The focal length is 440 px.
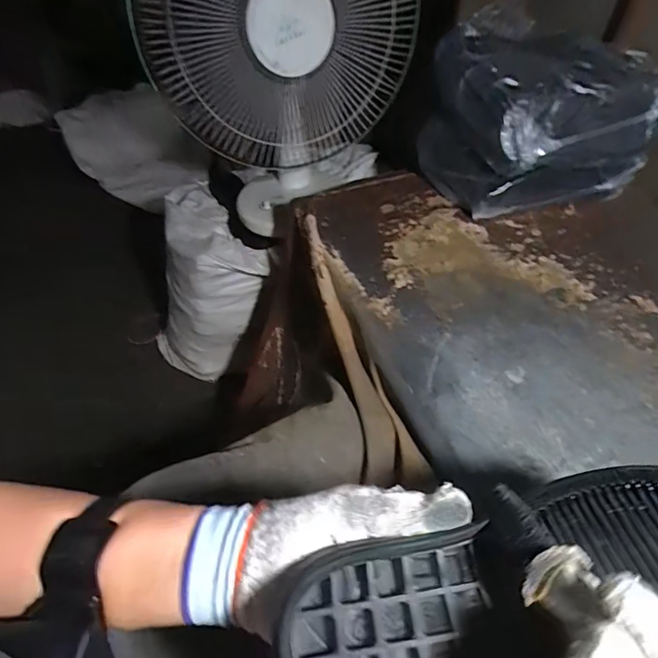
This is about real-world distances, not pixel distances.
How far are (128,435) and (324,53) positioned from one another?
93.5cm

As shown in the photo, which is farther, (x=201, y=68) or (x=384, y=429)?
(x=201, y=68)

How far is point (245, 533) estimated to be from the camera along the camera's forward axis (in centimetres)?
26.4

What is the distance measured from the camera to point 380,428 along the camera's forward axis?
50.2 cm

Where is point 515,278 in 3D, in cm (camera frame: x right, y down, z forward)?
(26.1, -7.0, 61.9)

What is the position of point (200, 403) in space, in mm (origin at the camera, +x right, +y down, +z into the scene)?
(-325, 188, 1100)

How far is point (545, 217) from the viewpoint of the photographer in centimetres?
70.5

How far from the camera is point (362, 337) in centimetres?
55.5

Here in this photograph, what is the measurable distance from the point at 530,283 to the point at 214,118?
1.683 ft

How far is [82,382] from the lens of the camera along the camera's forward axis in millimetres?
1261

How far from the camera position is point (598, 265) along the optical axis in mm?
638

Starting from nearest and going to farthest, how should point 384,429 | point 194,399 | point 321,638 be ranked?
point 321,638 < point 384,429 < point 194,399

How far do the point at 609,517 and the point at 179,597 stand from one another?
26.5cm

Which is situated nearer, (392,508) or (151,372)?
(392,508)

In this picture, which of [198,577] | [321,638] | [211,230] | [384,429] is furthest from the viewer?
[211,230]

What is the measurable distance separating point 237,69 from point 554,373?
60.0cm

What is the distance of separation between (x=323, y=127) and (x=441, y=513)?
62.9cm

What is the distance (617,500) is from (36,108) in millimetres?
2758

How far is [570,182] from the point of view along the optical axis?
66.2 centimetres

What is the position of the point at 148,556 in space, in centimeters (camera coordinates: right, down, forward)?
(-10.9, 13.8, 26.2)

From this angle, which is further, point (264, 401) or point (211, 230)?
point (211, 230)

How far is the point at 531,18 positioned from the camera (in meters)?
0.670

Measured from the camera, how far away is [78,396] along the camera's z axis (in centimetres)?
123.2
